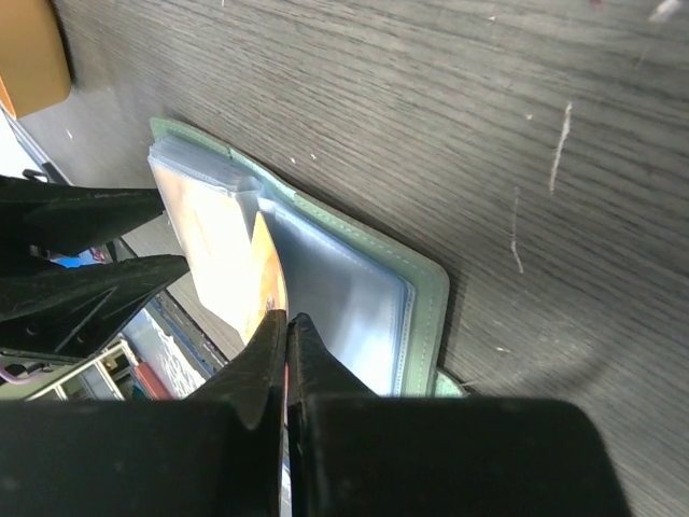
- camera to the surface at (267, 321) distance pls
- About 12.8 centimetres
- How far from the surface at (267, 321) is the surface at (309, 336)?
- About 1.8 centimetres
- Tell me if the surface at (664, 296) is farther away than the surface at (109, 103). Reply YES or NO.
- NO
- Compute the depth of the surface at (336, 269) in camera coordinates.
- About 15.1 centimetres
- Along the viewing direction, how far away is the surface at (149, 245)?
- About 36.6 centimetres
